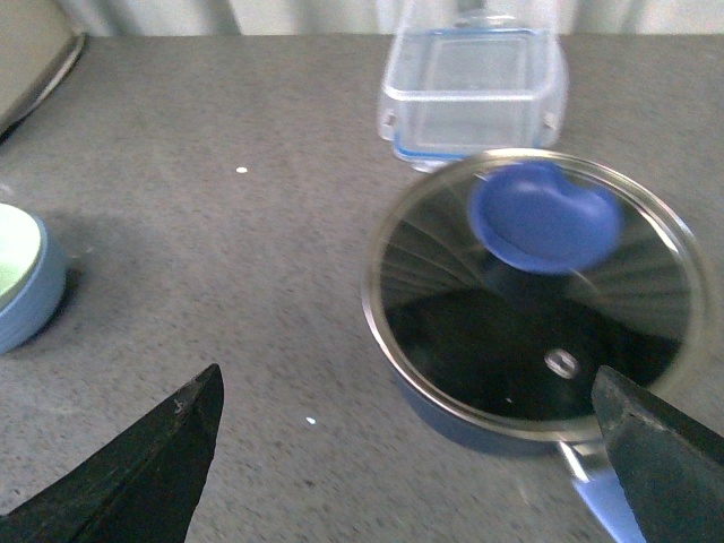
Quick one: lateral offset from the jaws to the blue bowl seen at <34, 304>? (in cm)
left by 25.9 centimetres
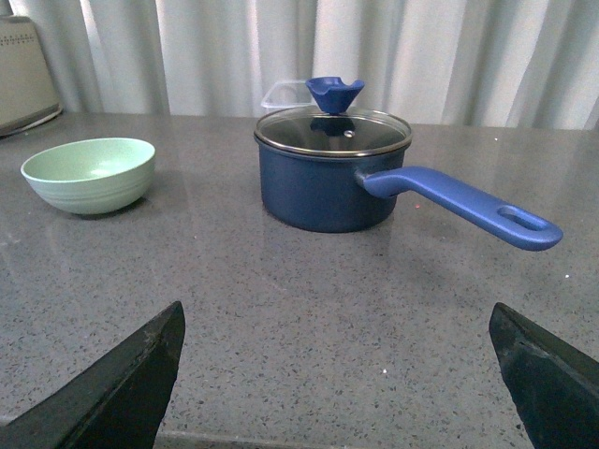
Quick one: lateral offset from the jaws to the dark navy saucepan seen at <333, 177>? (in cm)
right by 2.3 centimetres
